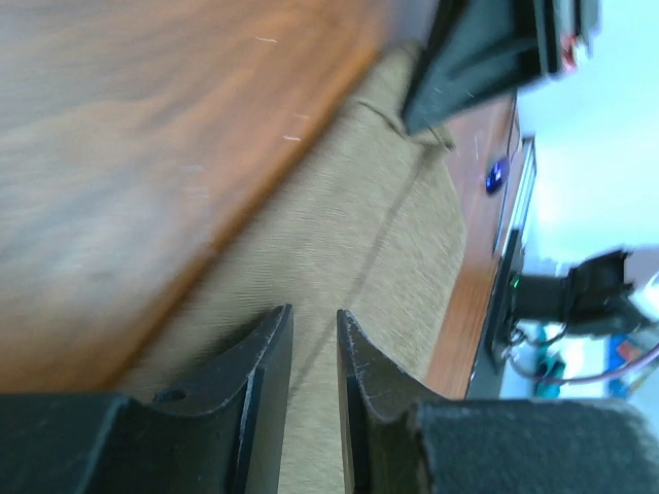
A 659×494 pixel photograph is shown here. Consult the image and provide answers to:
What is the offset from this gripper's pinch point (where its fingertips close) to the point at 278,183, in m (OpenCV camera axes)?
(-0.015, -0.051, 0.013)

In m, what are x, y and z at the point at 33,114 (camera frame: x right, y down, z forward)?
(-0.069, -0.031, 0.091)

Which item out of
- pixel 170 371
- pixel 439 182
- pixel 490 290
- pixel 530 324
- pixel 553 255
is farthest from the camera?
pixel 553 255

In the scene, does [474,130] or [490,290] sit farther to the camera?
[490,290]

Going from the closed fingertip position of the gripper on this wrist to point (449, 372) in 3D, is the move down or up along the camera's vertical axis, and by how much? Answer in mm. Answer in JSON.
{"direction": "down", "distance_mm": 84}

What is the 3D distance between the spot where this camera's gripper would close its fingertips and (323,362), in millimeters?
41

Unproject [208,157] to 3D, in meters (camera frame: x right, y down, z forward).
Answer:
(-0.042, -0.030, 0.132)

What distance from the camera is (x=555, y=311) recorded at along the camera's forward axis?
0.47 m

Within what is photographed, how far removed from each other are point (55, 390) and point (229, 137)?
3.55 inches

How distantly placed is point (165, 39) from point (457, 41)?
15.7 centimetres

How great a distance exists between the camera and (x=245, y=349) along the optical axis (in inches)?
3.94

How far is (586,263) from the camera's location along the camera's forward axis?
1.517 feet

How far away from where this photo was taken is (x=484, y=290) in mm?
452

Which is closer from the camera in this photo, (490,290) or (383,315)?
(383,315)

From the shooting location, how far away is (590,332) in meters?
0.44

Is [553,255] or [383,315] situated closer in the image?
[383,315]

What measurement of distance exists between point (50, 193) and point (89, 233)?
0.041 ft

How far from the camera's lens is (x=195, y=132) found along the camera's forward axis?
0.418 ft

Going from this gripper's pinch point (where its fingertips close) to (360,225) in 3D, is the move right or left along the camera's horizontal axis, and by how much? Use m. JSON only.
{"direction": "right", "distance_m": 0.021}

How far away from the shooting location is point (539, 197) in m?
0.73

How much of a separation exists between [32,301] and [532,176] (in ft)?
2.38

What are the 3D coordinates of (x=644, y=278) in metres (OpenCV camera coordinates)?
(0.306, 0.028, 0.395)

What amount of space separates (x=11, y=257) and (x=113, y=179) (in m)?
0.03

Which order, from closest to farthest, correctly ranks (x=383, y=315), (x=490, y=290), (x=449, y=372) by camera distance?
1. (x=383, y=315)
2. (x=449, y=372)
3. (x=490, y=290)

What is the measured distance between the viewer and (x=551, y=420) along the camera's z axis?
0.03 metres

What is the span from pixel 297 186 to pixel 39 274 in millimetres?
98

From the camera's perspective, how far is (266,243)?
15.2cm
